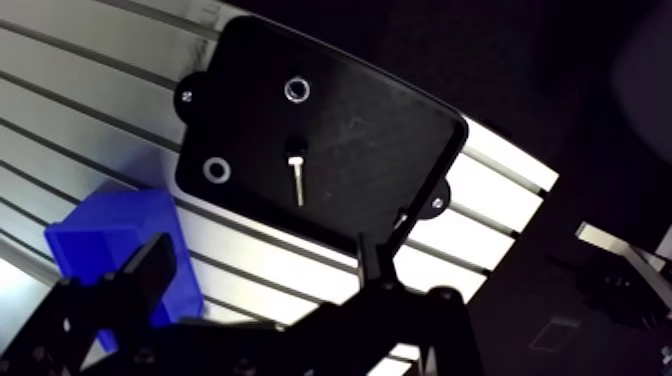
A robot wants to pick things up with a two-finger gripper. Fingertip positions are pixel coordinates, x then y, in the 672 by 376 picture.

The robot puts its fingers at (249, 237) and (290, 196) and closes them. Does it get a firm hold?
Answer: Yes

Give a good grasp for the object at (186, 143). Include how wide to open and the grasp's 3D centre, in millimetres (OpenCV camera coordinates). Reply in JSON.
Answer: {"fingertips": [[240, 223], [266, 199]], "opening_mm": 34, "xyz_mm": [-67, 11, 320]}

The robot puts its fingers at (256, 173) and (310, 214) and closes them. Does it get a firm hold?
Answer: No

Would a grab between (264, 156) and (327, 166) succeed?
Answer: Yes

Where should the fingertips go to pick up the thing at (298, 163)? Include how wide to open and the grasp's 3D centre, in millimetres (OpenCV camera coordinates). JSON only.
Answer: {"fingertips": [[282, 178], [316, 179]], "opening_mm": 27, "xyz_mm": [-26, -16, 308]}

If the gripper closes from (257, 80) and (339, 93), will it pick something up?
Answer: Yes

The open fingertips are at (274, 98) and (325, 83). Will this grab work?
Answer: Yes

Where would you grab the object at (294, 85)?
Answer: [[274, 75], [322, 98]]

